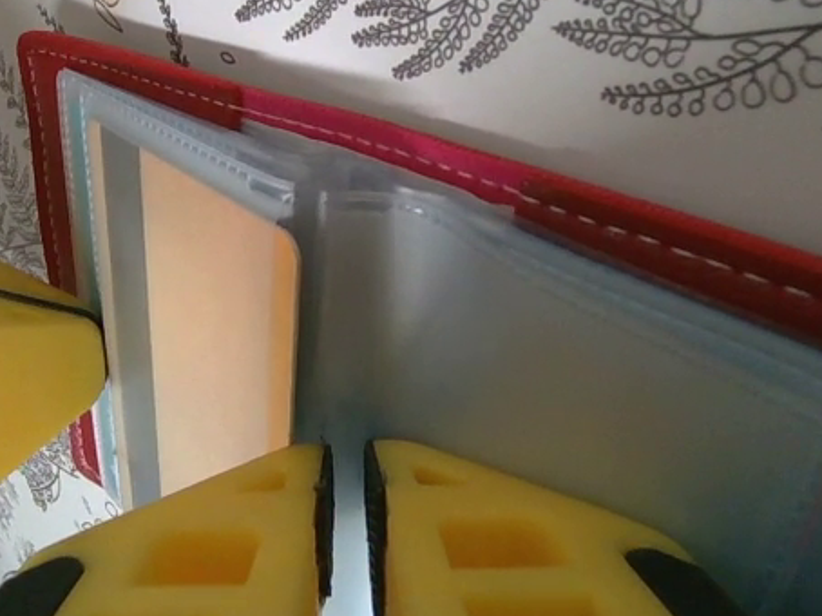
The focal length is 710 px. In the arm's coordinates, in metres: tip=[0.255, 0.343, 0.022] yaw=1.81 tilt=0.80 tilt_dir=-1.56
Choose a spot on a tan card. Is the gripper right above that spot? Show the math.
Tan card: at (219, 314)
Where the gripper would land: (353, 472)
Error right in the picture ≈ -0.020 m
Error up in the picture ≈ 0.017 m
Picture right, in the arm's axes = (cos(yaw), sin(yaw)) = (cos(1.81), sin(1.81)) = (-0.237, 0.972)
Picture up, in the arm's axes = (-sin(yaw), cos(yaw)) = (-0.972, -0.237)
Move = error right × picture right + error up × picture up = -0.020 × (-0.237, 0.972) + 0.017 × (-0.972, -0.237) = (-0.012, -0.023) m
New position = tip + move = (0.255, 0.343) + (-0.012, -0.023) = (0.243, 0.320) m
Length of the move = √((-0.012)² + (-0.023)²) = 0.026 m
Lined up (within 0.02 m)? 0.026 ≥ 0.02, so no
